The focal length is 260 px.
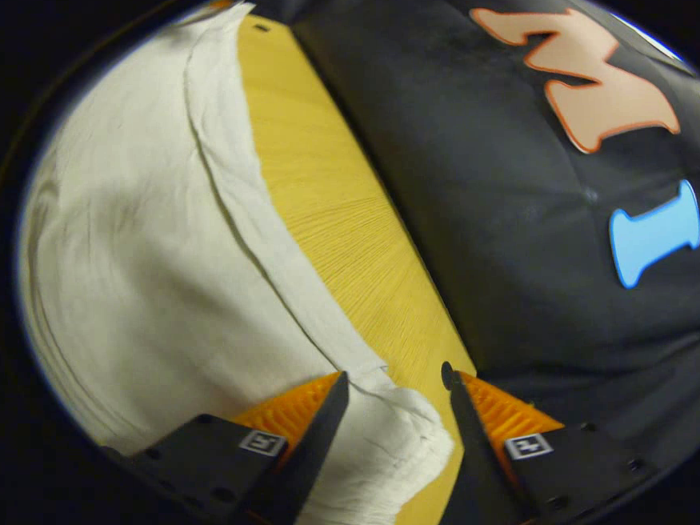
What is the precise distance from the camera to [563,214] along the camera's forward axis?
29.0 cm

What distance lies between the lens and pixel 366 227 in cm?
35.5

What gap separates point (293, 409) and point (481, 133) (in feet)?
1.440

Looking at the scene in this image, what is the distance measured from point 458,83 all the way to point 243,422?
1.641 feet

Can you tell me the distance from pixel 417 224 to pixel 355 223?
0.170m

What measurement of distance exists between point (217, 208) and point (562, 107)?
1.518 ft

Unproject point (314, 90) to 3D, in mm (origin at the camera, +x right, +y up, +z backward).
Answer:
(-91, 366, -380)

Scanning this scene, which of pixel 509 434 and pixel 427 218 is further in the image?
pixel 427 218

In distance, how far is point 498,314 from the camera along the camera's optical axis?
0.421m

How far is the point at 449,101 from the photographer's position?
318 mm

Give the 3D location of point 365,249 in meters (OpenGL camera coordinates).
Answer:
(0.019, 0.019, -0.330)

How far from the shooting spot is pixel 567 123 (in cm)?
22.3

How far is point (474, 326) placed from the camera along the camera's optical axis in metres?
0.467

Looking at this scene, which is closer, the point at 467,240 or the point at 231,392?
the point at 231,392

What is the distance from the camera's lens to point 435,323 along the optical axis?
17.01 inches

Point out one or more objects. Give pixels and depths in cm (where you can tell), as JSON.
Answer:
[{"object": "trousers", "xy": [146, 278]}, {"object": "black booth wall", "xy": [530, 215], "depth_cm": 32.4}, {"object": "fabric", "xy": [386, 447]}]

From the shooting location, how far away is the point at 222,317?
0.140 metres

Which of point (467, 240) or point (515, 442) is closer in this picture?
point (515, 442)
